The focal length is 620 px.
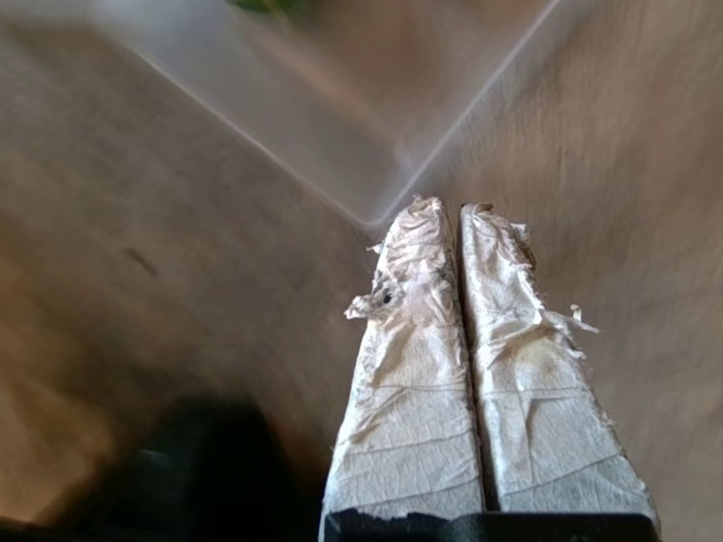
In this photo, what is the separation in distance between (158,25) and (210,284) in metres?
0.204

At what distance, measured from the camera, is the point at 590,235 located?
39.3cm

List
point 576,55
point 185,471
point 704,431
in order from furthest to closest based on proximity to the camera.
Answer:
point 185,471, point 704,431, point 576,55

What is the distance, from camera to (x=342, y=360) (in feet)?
1.680

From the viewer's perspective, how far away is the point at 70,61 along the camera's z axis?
0.467 meters

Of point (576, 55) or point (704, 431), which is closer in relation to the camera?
point (576, 55)

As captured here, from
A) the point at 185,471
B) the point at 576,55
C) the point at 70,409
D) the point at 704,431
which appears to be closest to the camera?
the point at 576,55

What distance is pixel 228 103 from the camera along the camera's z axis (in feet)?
1.438

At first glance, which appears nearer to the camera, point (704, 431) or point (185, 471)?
point (704, 431)

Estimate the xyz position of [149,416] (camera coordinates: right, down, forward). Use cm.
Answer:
(-21.2, 14.6, 63.0)

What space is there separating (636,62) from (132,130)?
1.182 ft

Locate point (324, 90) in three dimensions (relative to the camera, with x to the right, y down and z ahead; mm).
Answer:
(-24, -121, 409)

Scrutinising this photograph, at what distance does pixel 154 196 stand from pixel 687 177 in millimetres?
388

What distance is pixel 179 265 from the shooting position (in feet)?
1.718

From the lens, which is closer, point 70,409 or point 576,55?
point 576,55

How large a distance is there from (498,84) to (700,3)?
11.6 centimetres

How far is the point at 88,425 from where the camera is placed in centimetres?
67.1

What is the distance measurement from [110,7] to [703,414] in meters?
0.507

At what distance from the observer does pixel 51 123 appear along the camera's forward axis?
50.1 centimetres

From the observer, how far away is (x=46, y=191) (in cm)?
53.7

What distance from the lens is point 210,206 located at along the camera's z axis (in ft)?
1.593

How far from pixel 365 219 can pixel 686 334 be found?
0.235 meters

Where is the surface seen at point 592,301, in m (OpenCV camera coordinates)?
(0.159, 0.021, 0.414)
